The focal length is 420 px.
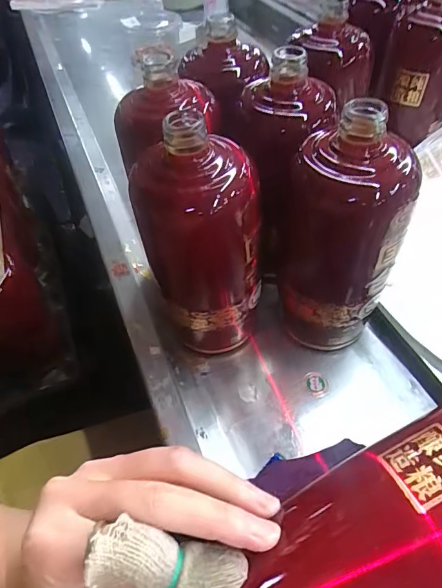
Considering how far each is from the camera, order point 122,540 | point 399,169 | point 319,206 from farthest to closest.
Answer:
1. point 319,206
2. point 399,169
3. point 122,540

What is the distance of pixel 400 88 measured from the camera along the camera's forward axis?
0.45 m

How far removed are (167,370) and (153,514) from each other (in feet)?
0.56

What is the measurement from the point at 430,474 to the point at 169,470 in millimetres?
112

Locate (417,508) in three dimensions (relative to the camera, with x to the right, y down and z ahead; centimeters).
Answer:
(7.7, 8.4, 16.5)

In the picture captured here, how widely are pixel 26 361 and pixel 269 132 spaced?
1.380ft

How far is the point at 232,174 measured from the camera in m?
0.25

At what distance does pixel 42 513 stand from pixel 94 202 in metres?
0.46

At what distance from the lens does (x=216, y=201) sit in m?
0.25

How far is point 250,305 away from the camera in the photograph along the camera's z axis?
32.2 cm

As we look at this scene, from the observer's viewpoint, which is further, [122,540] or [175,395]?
[175,395]

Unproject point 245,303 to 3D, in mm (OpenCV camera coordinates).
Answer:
(18, 8, 317)

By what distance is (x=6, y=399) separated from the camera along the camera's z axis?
542 millimetres

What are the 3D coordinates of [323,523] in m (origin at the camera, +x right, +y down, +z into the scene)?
(0.044, 0.098, 0.181)

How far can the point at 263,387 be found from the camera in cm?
33.5

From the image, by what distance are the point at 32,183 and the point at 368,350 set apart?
2.767ft

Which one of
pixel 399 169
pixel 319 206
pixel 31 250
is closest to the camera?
pixel 399 169

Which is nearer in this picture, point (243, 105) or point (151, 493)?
point (151, 493)

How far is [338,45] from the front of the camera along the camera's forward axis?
379 mm

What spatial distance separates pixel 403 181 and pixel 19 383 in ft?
1.65

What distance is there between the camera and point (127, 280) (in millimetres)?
418

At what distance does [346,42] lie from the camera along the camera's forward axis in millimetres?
381

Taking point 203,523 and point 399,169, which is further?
point 399,169
